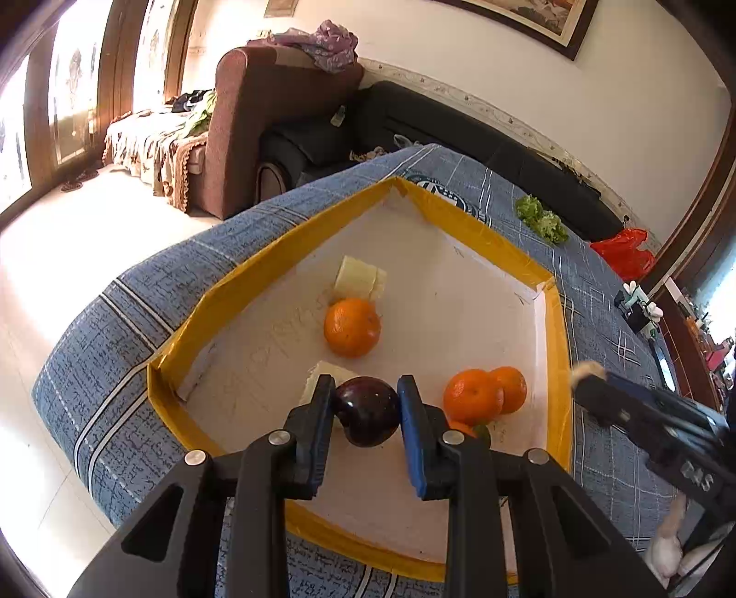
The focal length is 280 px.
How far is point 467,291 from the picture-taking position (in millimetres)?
265

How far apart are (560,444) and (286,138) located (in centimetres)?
133.4

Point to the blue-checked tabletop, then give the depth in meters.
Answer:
(137, 294), 0.140 meters

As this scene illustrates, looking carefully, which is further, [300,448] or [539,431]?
[539,431]

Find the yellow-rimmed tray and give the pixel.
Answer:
[487,232]

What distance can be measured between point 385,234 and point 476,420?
19.4 centimetres

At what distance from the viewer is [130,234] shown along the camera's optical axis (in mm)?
1071

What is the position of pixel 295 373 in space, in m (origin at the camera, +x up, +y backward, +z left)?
(-0.036, -0.155, 0.041)

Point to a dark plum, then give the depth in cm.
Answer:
[368, 406], 10.3 cm

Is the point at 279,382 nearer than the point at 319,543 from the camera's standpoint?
No

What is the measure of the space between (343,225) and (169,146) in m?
1.533

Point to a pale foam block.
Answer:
(334, 371)

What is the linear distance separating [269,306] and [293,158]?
1.171 metres

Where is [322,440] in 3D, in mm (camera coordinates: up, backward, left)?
(-40, -80, 14)

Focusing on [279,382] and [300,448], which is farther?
[279,382]

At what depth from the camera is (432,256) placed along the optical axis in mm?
281

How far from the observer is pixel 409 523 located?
0.115m

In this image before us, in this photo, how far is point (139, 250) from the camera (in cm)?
103.3

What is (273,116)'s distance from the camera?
1.035 m

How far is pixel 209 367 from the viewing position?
0.137m

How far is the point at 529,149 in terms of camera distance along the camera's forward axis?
3.994 feet
